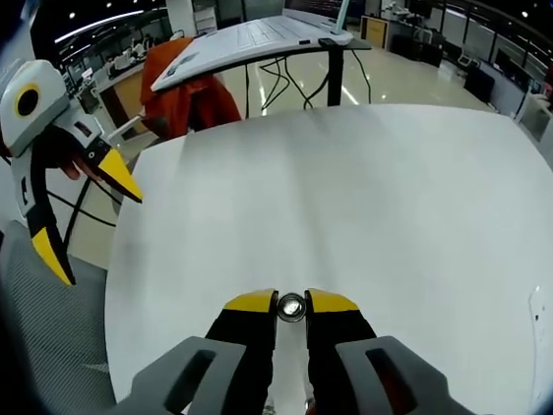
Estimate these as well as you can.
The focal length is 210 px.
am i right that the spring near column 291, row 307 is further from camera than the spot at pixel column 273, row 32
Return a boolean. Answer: false
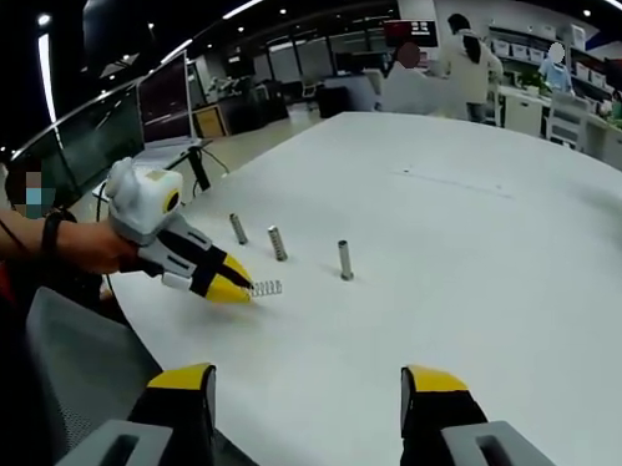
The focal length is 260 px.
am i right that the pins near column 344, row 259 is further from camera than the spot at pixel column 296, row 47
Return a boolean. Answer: false
